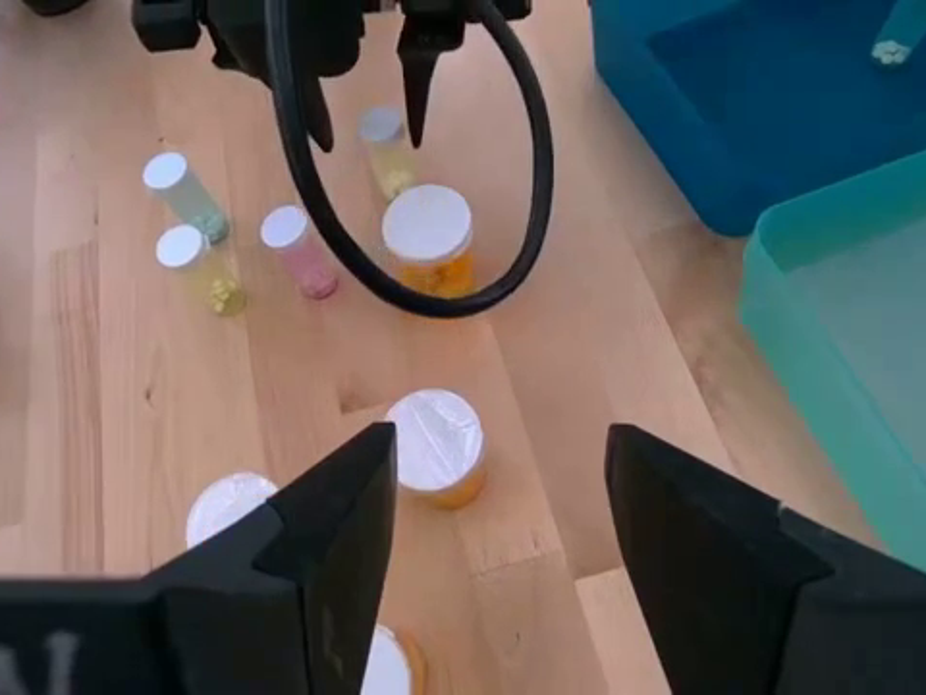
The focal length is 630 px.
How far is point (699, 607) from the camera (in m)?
0.08
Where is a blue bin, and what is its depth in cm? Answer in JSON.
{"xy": [764, 105], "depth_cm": 40.0}
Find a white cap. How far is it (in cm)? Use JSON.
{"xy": [425, 222], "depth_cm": 31.8}
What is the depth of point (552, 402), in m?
0.34
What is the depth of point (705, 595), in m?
0.07
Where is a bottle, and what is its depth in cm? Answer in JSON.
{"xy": [190, 257], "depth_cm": 33.2}
